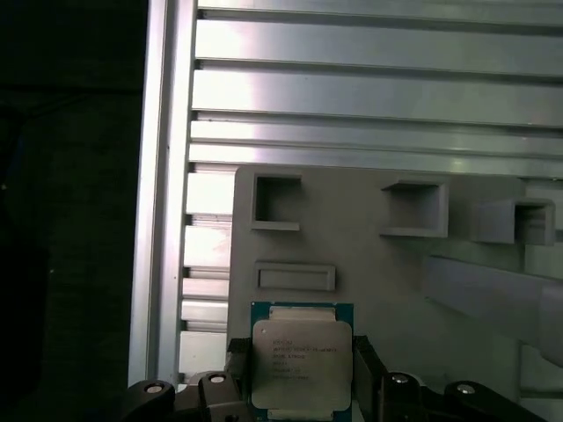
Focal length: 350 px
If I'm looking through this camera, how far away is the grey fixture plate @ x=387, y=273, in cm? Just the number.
25.7
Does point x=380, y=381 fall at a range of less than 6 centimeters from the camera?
no
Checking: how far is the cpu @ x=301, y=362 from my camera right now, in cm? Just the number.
14.7
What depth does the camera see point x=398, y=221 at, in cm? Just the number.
25.8
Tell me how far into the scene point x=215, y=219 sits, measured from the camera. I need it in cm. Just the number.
26.8
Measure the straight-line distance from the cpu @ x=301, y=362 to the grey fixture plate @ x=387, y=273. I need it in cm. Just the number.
13.2
